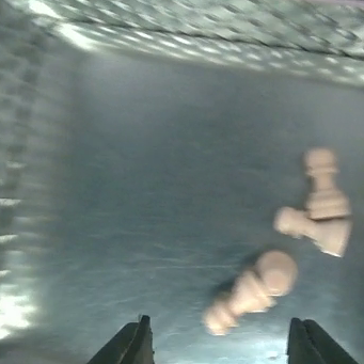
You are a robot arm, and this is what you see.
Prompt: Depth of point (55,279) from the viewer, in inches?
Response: 7.4 inches

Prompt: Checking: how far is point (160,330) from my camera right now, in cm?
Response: 17.8 centimeters

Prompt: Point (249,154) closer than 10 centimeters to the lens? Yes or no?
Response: no

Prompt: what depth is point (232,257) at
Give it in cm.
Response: 17.4 centimeters

